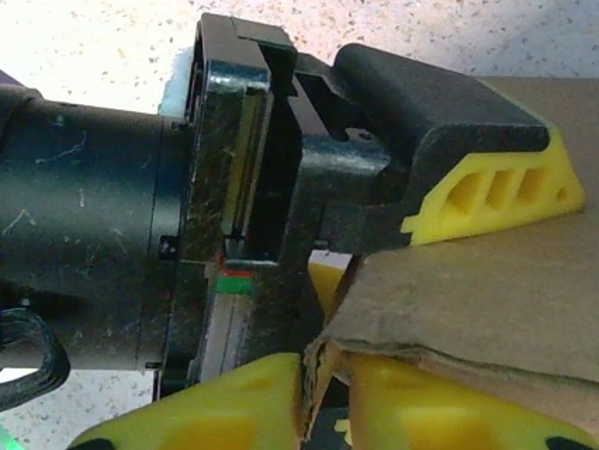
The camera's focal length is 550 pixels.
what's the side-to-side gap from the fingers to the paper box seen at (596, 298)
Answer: Right 1.9 in
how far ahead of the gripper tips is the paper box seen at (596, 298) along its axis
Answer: 0.4 in
